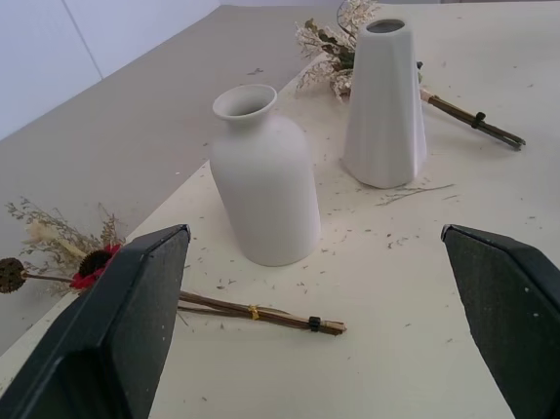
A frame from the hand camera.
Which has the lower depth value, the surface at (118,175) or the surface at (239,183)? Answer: the surface at (239,183)
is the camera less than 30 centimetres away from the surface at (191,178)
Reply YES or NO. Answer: NO
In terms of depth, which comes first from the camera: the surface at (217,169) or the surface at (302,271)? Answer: The surface at (217,169), I think.
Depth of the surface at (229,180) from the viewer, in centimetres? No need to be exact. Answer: About 27 centimetres.
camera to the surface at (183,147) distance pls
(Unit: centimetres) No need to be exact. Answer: It's 50 centimetres away.
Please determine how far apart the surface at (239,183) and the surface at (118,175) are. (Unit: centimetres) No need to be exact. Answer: Estimated: 27 centimetres.
